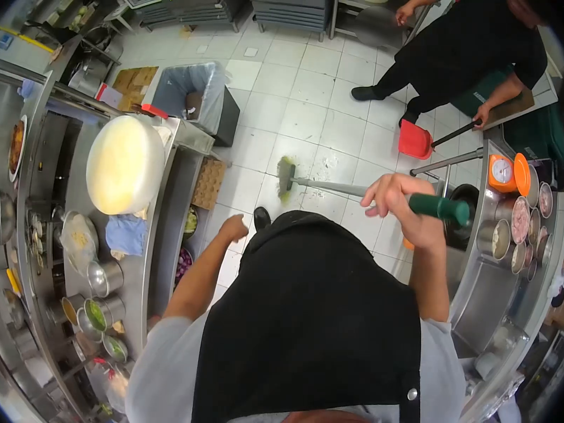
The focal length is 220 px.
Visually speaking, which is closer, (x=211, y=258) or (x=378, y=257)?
(x=211, y=258)

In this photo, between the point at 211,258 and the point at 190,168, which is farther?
the point at 190,168

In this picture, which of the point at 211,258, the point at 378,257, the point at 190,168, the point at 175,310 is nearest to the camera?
the point at 175,310

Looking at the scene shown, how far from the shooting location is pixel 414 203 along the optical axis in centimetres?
22.3

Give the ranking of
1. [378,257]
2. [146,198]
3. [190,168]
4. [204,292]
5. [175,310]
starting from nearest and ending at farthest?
1. [175,310]
2. [204,292]
3. [146,198]
4. [190,168]
5. [378,257]

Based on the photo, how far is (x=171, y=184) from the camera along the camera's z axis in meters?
0.998

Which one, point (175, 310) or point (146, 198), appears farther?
point (146, 198)

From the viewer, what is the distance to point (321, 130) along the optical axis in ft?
4.897

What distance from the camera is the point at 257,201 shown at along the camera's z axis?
1.537 m

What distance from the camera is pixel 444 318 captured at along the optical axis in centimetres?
29.7

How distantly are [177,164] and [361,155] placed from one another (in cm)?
122.5

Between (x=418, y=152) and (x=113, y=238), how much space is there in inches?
72.58

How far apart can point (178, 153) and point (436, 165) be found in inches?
62.83

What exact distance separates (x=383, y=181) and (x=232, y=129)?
4.627ft

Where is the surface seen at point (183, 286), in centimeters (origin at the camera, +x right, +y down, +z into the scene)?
(-22.6, 17.3, 44.4)

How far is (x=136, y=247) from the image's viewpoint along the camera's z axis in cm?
68.8

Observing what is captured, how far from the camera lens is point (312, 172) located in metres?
1.513

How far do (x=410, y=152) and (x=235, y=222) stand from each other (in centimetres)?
133.1

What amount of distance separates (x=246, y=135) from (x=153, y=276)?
1.163m

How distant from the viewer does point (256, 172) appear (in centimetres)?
153.3

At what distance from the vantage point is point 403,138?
50.88 inches

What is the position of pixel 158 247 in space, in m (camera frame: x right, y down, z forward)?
(-0.653, 0.191, 1.009)

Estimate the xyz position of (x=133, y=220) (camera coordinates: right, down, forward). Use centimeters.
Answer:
(-54.9, 3.5, 67.2)
